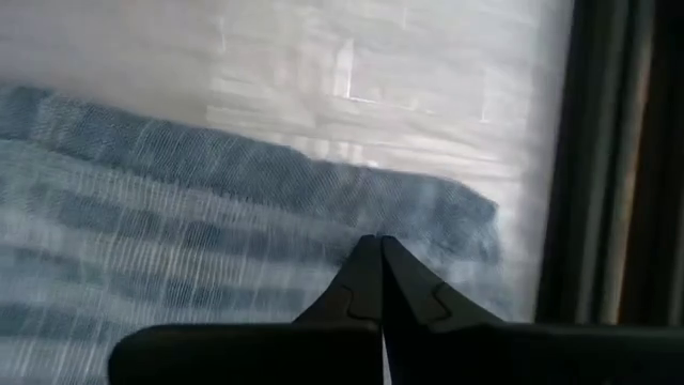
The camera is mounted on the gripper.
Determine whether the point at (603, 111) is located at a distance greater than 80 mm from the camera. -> Yes
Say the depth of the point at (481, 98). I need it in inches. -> 4.9
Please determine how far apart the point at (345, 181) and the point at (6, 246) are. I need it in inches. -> 3.5
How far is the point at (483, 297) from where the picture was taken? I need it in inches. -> 5.0
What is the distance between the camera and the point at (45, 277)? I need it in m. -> 0.086
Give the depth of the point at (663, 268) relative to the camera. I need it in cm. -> 14.1
